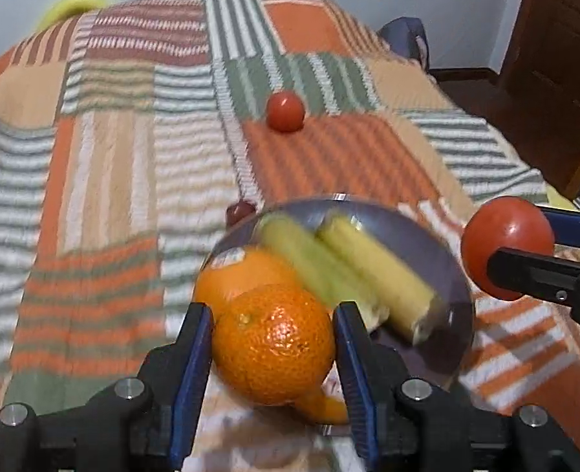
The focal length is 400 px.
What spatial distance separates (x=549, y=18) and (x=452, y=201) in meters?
1.952

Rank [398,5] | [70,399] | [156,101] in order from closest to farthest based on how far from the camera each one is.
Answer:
[70,399], [156,101], [398,5]

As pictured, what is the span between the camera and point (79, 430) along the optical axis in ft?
0.194

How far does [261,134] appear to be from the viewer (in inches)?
16.99

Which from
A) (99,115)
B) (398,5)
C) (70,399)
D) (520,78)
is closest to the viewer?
(70,399)

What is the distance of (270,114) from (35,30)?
1.114m

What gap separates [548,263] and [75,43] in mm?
573

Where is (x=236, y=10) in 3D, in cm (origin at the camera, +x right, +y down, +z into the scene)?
(-8.8, -37.5, 58.5)

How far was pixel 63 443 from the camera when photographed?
61 mm

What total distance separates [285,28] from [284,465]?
0.589m

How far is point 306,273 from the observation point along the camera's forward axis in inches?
10.12

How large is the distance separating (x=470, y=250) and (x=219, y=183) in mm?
242

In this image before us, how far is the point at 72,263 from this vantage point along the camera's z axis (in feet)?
0.951

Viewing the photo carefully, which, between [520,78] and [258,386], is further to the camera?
[520,78]

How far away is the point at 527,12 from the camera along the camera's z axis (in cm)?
160.2

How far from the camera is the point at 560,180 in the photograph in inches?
58.49

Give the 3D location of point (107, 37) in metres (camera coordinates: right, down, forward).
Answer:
(-0.253, -0.273, 0.461)

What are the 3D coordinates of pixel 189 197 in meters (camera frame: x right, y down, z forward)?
(-0.088, -0.033, 0.341)

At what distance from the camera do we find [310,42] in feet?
1.820

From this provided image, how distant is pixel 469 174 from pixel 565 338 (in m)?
0.211

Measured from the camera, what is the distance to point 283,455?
0.659 ft

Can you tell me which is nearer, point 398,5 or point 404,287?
point 404,287

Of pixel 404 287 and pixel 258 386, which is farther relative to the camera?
pixel 404 287
